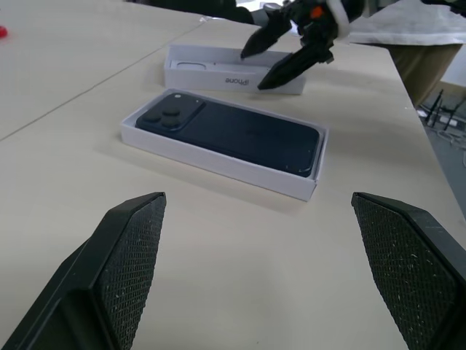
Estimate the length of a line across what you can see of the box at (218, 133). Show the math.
True size ≈ 17.0 cm
Edge pixels: (139, 109), (322, 166)
Size in pixels = sqrt((322 - 139)^2 + (166 - 109)^2) = 192 px
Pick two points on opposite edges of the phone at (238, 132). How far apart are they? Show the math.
True size ≈ 15.1 cm
Edge pixels: (149, 108), (315, 154)
Size in pixels = sqrt((315 - 149)^2 + (154 - 108)^2) = 172 px
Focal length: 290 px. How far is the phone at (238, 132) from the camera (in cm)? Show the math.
Distance = focal length * true size / size in pixels = 290 * 15.1 / 172 = 25.5 cm
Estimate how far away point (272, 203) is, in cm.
22.2
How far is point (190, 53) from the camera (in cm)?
40.8
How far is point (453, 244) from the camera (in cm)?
6.4
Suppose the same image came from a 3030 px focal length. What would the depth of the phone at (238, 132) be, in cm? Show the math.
Distance = focal length * true size / size in pixels = 3030 * 15.1 / 172 = 266.0 cm
